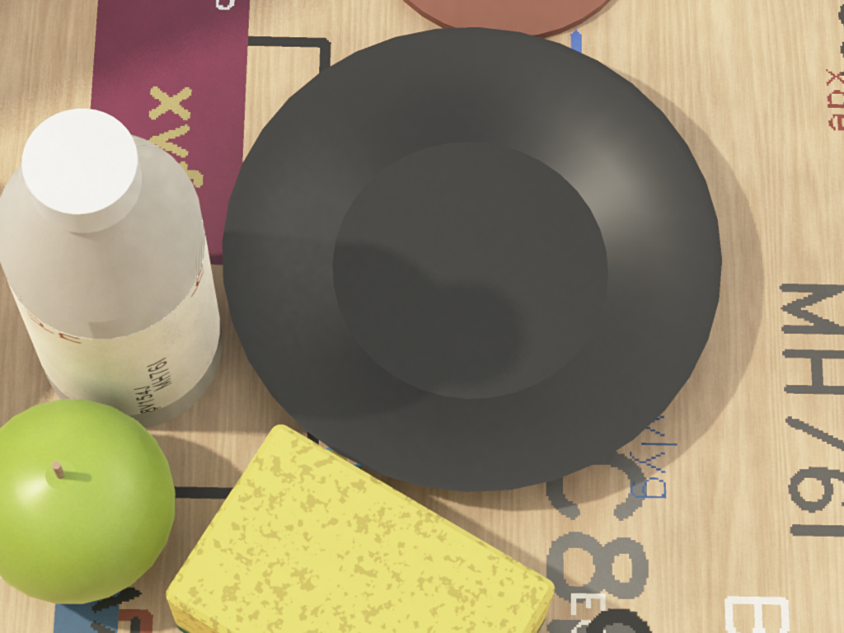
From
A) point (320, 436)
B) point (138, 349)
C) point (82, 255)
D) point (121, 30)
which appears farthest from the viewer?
point (121, 30)

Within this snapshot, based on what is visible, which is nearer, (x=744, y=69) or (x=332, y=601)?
(x=332, y=601)

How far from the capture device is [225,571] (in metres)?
0.660

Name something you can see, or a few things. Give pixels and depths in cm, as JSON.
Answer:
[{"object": "bottle", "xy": [111, 268], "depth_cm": 61.3}]

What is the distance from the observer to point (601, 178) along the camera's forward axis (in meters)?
0.742

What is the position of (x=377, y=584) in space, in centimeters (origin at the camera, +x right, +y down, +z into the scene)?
(-1.3, 7.8, 66.0)

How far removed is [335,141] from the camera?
740 mm

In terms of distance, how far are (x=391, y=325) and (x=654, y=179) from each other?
0.097 meters

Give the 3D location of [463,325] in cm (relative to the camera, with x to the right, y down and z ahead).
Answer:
(1.3, 0.3, 72.7)

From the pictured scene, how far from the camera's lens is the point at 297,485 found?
2.197ft

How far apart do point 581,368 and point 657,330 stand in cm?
2.7

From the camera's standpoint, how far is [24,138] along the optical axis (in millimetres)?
751

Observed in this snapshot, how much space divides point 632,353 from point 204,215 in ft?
0.480

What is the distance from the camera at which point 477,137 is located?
2.458ft

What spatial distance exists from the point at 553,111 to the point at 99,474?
199mm

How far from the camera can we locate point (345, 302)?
729 mm

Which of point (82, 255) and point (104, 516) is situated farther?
point (104, 516)

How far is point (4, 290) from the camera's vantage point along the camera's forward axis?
0.732 metres
